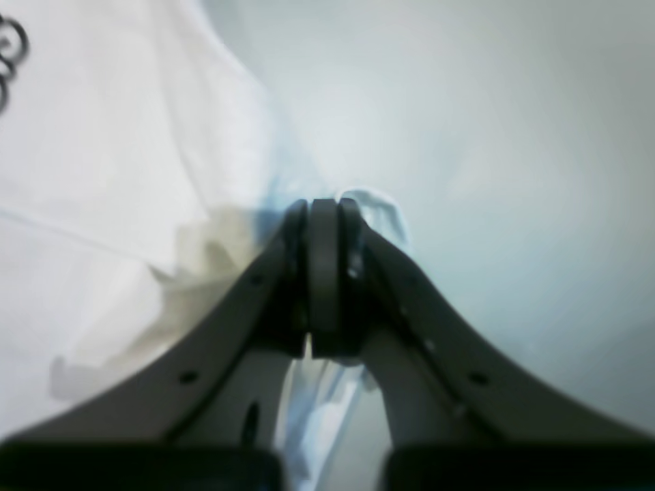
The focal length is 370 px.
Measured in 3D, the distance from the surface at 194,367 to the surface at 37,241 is 6 inches.
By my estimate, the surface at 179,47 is 6 inches from the camera.
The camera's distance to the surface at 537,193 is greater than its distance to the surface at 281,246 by 4 inches.
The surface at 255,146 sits 7 inches from the camera.
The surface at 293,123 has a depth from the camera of 7 inches.
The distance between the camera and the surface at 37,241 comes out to 7 inches.
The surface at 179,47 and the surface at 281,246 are 5 inches apart.
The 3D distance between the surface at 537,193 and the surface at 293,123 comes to 5 inches.
